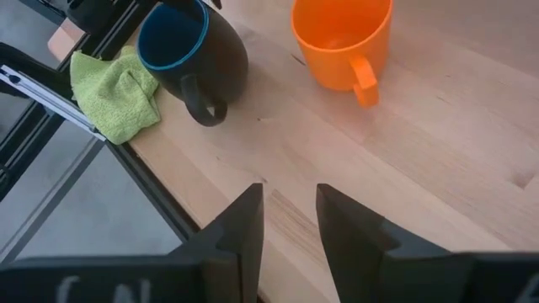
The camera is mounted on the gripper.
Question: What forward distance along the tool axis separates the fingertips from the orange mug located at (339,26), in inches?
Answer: Ignoring sideways offset, the orange mug located at (339,26) is ahead of the fingertips along the gripper's axis by 9 in.

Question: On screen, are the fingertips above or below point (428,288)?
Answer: The fingertips appear above point (428,288) in the photo.

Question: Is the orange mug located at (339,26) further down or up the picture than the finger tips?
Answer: The orange mug located at (339,26) is further up in the picture.

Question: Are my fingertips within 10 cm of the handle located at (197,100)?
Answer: No

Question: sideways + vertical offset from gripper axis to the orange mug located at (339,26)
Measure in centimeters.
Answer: Aligning the claw with the orange mug located at (339,26) in the gripper's own frame takes 7 cm to the right and 8 cm up.

